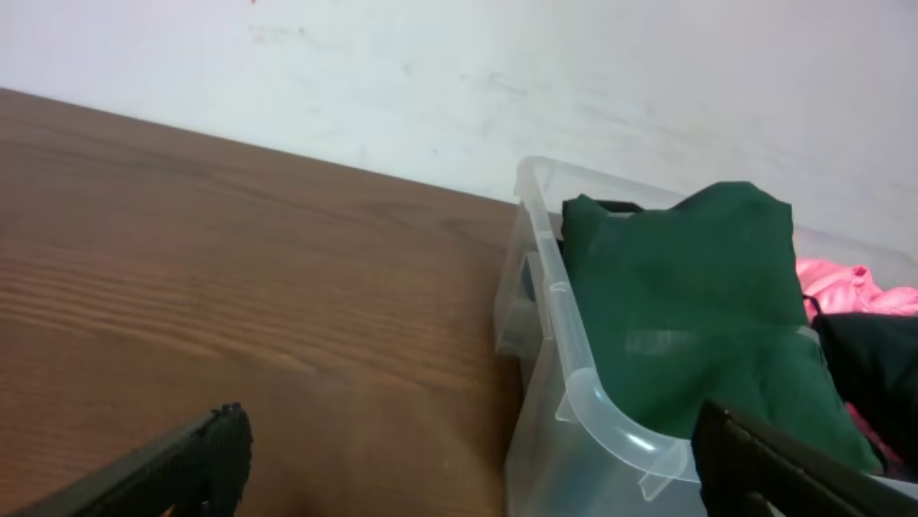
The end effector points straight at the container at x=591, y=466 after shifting 5.1 centimetres right and 8.1 centimetres down.
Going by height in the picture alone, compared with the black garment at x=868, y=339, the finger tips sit lower.
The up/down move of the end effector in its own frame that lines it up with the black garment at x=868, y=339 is 8.6 centimetres down.
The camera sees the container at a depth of 18.3 centimetres.
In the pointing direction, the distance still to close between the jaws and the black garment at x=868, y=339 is 14.7 centimetres.
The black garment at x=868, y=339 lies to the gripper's right.
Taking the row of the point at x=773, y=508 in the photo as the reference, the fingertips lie above it.
